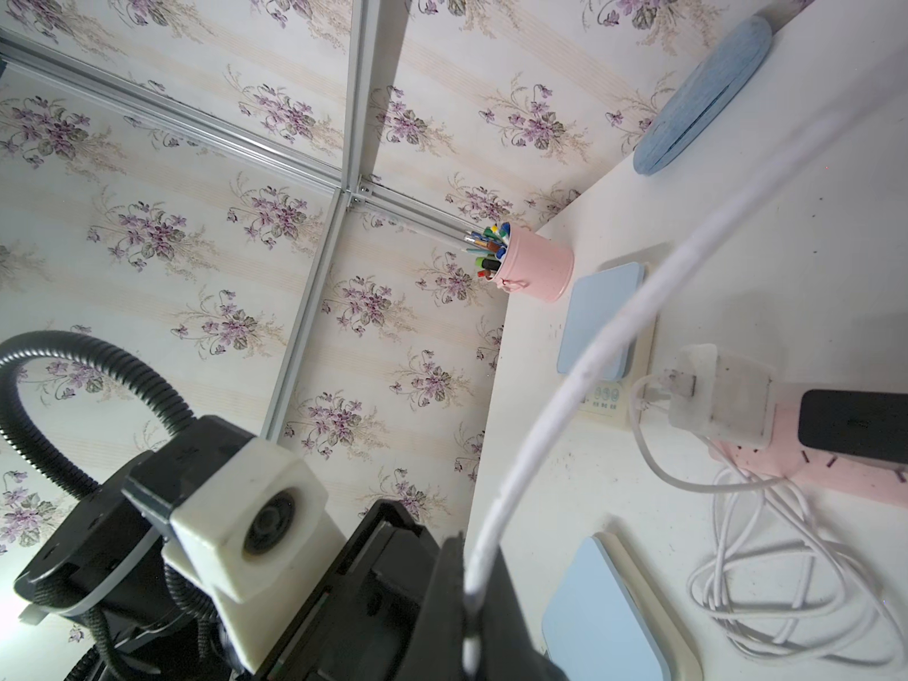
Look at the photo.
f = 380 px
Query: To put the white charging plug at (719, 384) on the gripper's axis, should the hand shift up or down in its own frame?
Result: down
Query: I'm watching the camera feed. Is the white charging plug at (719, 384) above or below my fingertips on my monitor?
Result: above
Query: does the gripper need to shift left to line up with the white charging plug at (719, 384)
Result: no
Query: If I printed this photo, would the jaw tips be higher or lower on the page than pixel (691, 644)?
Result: higher
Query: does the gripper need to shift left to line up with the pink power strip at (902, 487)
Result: no
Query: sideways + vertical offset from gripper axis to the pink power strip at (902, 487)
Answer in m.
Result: right 0.22, down 0.06
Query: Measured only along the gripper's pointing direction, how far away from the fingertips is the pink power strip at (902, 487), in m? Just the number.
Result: 0.08
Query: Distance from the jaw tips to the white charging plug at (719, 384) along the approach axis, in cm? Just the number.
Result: 15
